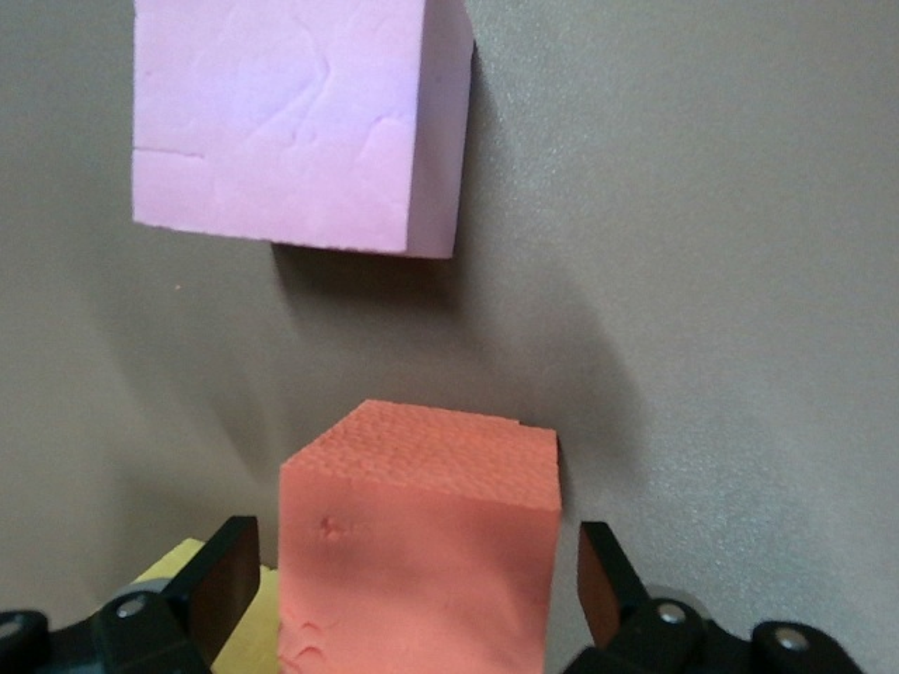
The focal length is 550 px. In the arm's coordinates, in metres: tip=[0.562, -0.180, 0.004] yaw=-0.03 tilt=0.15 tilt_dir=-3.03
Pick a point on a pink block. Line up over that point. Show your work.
Pink block: at (416, 546)
Spot straight below the gripper: (419, 548)
Gap right in the picture ~ 0.010 m
Gap up in the picture ~ 0.026 m
Picture right, in the arm's axes = (cos(yaw), sin(yaw)) = (cos(-0.03), sin(-0.03)) = (1.000, -0.030)
Picture up, in the arm's axes = (-sin(yaw), cos(yaw)) = (0.030, 1.000)
Move = gap right * picture right + gap up * picture up = 0.010 * (1.000, -0.030) + 0.026 * (0.030, 1.000) = (0.011, 0.026) m
New position = tip + move = (0.562, -0.180) + (0.011, 0.026) = (0.573, -0.154) m
Length of the move = sqrt(0.011**2 + 0.026**2) = 0.028 m
Lined up before the move (within 0.02 m)? 0.028 >= 0.02, so no
